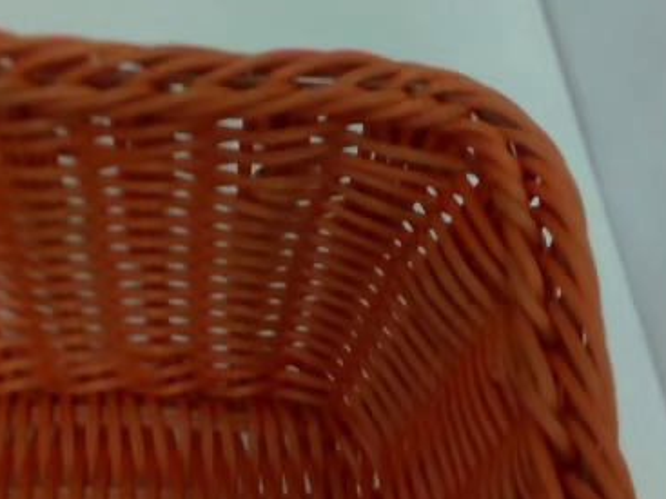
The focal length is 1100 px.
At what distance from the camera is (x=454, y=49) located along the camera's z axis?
0.453 meters

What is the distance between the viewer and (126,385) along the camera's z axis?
31.0 centimetres

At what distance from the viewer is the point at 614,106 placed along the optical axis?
0.424 meters

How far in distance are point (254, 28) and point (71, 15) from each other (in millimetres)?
69

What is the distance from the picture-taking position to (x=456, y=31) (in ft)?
1.507

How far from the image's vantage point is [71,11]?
400 millimetres

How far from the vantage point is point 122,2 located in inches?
16.16

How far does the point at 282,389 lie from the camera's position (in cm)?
31.8

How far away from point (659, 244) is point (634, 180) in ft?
0.099

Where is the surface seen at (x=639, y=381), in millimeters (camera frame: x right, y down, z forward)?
(103, 45, 375)

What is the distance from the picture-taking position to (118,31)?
403 millimetres

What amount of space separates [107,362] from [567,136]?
0.221m

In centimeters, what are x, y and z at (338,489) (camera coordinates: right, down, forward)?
(0.2, 6.7, 30.4)

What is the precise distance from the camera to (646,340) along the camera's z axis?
0.385 metres

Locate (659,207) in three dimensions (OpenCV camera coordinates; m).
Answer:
(0.113, -0.014, 0.388)
